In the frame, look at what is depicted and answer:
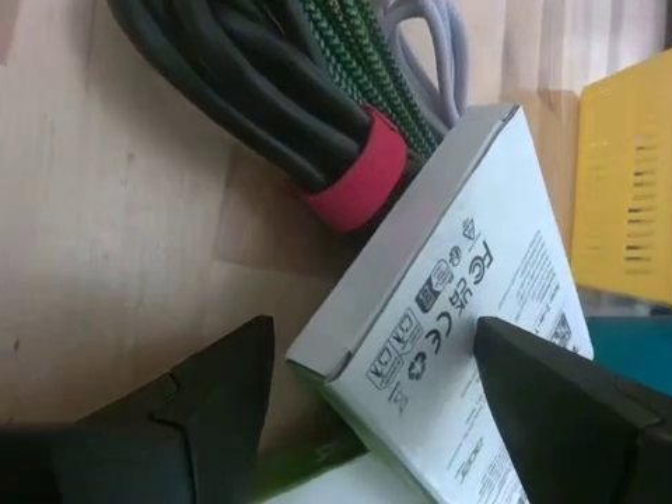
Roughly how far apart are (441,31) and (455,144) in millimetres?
41

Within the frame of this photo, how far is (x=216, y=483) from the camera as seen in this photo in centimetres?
7.0

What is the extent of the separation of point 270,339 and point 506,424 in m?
0.05

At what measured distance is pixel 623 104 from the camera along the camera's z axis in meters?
0.26

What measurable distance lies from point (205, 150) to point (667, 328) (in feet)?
0.83

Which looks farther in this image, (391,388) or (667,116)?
(667,116)

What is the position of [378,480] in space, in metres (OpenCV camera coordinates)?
(0.011, 0.059, 0.116)

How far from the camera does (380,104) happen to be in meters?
0.11

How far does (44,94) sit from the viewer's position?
0.08m

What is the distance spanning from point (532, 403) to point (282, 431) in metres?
0.06

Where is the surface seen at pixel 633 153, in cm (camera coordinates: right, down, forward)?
(16.6, -5.5, 25.3)

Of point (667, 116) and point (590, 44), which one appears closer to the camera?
point (667, 116)

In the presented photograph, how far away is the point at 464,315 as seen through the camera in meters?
0.10

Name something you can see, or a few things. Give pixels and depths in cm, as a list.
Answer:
- red strap [359,184]: 9.2 cm
- white box [458,322]: 9.6 cm

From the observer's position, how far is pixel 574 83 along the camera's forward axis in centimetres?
28.1

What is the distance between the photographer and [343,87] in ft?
0.33

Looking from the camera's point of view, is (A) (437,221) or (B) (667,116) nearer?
(A) (437,221)

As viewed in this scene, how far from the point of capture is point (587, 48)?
30.0cm
